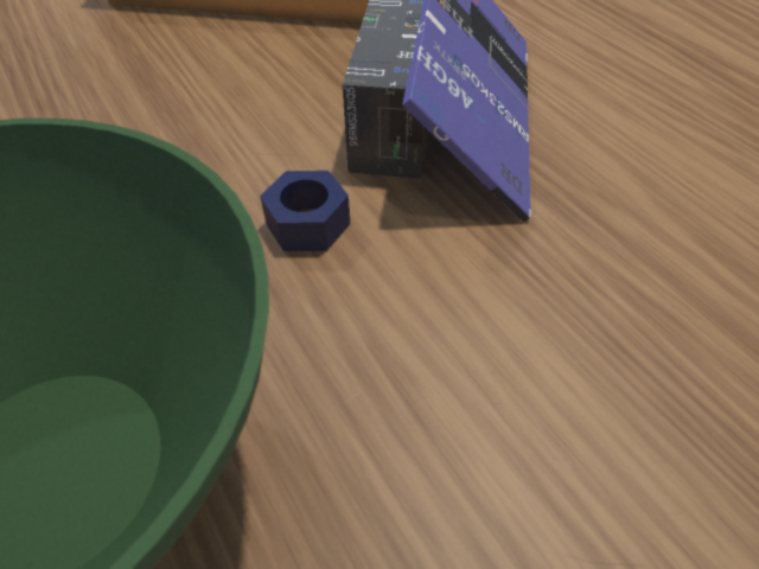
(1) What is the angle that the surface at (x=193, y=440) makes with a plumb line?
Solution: 36°.
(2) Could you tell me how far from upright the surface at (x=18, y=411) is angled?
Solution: 90°.
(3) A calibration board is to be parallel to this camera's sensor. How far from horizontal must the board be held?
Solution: 40°.
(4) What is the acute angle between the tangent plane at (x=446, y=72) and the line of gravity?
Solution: 45°.
